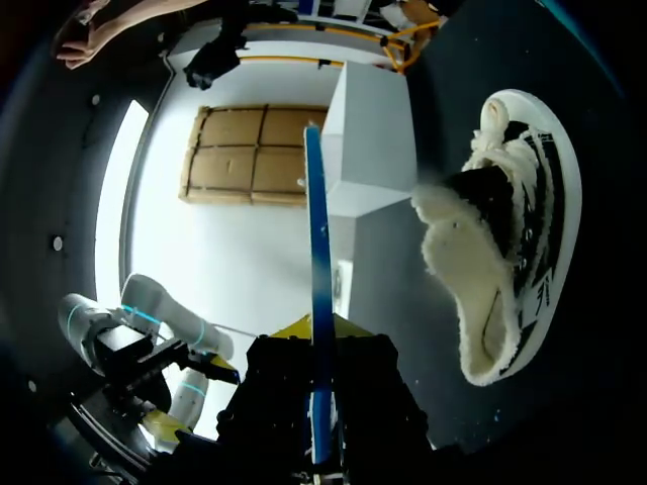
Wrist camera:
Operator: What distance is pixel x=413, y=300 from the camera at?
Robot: Approx. 328 millimeters.
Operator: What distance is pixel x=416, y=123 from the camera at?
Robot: Approx. 336 millimeters.
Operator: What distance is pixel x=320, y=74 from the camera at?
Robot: Approx. 1503 millimeters.
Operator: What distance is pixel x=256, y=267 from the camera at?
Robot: Approx. 1493 millimeters.
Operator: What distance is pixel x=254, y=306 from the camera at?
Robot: Approx. 1486 millimeters.
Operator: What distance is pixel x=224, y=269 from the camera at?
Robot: Approx. 1468 millimeters.
